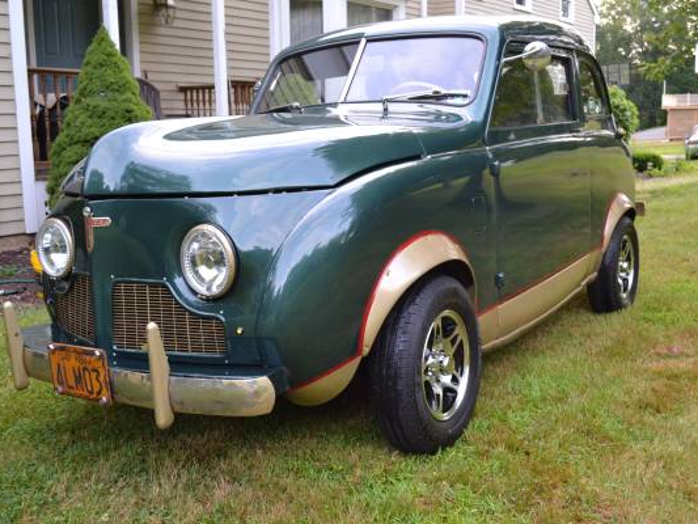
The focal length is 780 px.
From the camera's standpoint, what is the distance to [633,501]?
8.96 feet

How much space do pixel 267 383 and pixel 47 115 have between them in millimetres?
6972

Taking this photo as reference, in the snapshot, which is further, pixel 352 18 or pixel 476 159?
pixel 352 18

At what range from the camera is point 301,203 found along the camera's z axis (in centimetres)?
275

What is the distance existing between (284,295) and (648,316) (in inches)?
132

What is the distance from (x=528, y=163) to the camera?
3.93m

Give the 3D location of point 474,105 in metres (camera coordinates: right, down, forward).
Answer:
(0.59, -0.74, 3.68)

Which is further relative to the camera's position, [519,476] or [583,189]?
[583,189]

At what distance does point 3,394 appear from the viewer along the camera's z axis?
401 cm

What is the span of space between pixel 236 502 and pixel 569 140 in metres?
2.79

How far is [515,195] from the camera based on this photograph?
12.4ft

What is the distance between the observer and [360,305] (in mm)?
2822

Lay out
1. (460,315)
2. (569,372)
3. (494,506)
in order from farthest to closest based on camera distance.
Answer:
(569,372), (460,315), (494,506)

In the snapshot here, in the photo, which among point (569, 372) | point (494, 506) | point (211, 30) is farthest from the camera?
point (211, 30)

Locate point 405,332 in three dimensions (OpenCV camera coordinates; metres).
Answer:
(0.21, 0.27, 2.97)

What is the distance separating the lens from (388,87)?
3.97 m

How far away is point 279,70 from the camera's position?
4599 millimetres

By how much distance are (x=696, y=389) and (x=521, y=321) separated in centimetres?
89

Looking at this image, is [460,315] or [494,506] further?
[460,315]

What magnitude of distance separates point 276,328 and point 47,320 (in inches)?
125

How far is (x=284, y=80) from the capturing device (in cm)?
451

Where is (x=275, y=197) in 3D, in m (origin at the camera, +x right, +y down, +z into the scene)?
(-0.26, -0.23, 2.76)

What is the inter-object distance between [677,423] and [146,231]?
2369 mm
